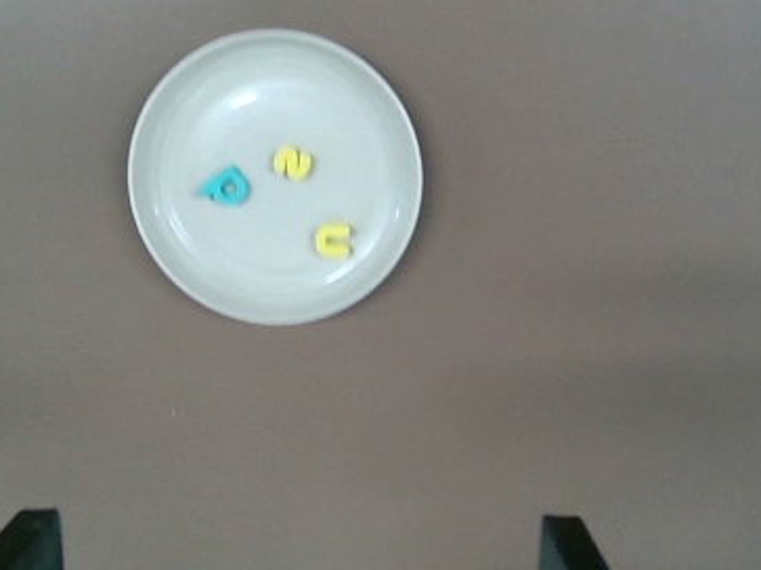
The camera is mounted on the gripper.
Where do I need to move, side to side and up and down, to be pointing at the beige plate at pixel (275, 177) in cm? Answer: 4.5 left, 5.5 up
Find the distance between the beige plate at pixel (275, 177) and the camera. [cm] Leave out the unit. Answer: 56.9
